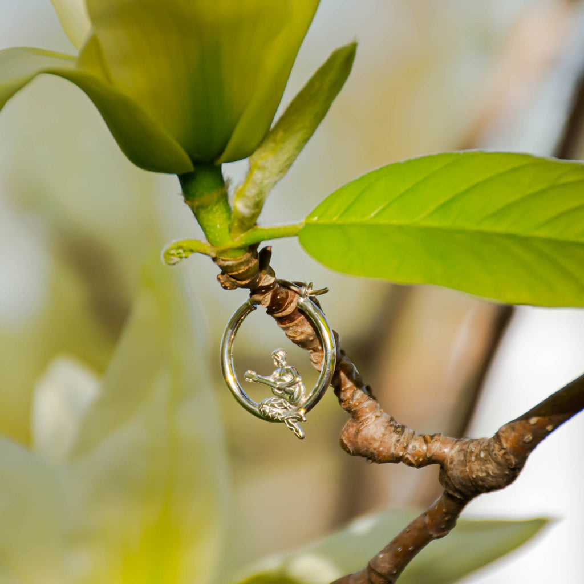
Question: How wide do my fingers need to spread to hold the green stem at column 209, row 202?
Answer: 0.5 centimetres

Question: open gripper how much for the mermaid charm at column 284, row 373?
Answer: 1.6 centimetres

Question: How far off is the green stem at column 209, row 202 from whoever took this picture?
Answer: 10.5 centimetres

Question: Figure out the length of the green leaf at column 290, row 137.
Answer: 2.7 centimetres

Question: Who's closer to the camera, the green leaf at column 290, row 137 or the mermaid charm at column 284, row 373?
Answer: the green leaf

Question: Compute the real length of the green stem at column 209, row 202.
Answer: 1.0 centimetres

Question: Estimate, in the real 3D scene, the distance from the green stem at column 209, row 202 to the mermaid charm at column 284, row 373.
Answer: 3.3 centimetres

